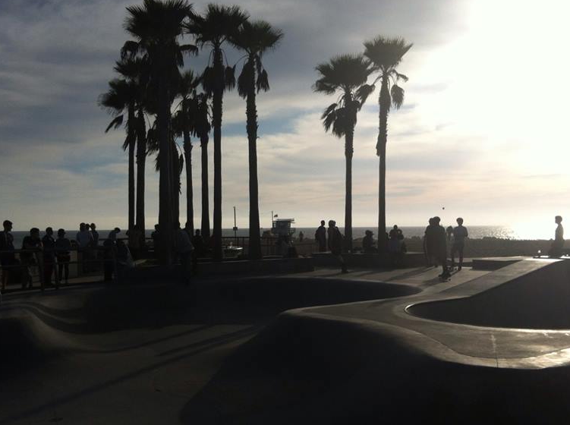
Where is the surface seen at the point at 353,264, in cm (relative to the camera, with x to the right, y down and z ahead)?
(282, 215, 2430)

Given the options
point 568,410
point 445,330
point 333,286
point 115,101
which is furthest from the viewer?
point 115,101

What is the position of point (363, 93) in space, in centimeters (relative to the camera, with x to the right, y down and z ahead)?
(422, -639, 3193)

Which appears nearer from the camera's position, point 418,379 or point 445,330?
point 418,379

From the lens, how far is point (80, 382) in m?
8.60

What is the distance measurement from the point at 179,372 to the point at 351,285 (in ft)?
24.6

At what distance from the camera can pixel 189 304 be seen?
601 inches

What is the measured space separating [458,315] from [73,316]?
27.1 ft

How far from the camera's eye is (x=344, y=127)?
106 ft

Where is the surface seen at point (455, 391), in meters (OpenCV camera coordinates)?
(1.49, 1.56, 5.07)

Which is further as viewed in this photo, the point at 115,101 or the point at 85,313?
the point at 115,101

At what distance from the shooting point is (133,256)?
24470mm

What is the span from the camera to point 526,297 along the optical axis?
36.2 ft

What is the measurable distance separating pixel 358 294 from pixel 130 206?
2065cm

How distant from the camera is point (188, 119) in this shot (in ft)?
107

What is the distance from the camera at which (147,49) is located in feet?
74.2

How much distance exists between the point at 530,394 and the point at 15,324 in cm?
795

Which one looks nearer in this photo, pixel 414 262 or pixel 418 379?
pixel 418 379

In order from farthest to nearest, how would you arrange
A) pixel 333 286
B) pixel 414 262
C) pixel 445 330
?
1. pixel 414 262
2. pixel 333 286
3. pixel 445 330

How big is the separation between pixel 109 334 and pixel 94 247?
20.3ft

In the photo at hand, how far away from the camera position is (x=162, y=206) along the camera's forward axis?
22558 mm

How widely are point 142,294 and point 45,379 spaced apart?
647 cm

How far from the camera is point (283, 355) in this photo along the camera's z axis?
8370 mm
